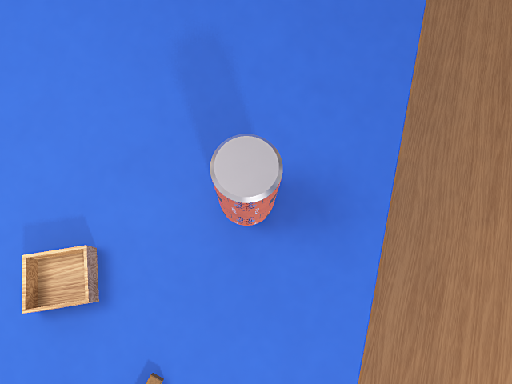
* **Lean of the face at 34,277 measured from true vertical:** 1 degree
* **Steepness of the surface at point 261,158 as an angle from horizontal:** 0 degrees
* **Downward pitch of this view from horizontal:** 74 degrees
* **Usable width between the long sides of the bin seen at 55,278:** 2 inches
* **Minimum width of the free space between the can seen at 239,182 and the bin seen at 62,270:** 6 inches
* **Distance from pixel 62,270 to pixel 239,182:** 10 inches
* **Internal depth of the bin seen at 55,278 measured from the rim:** 1 inch
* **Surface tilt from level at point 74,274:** 0 degrees
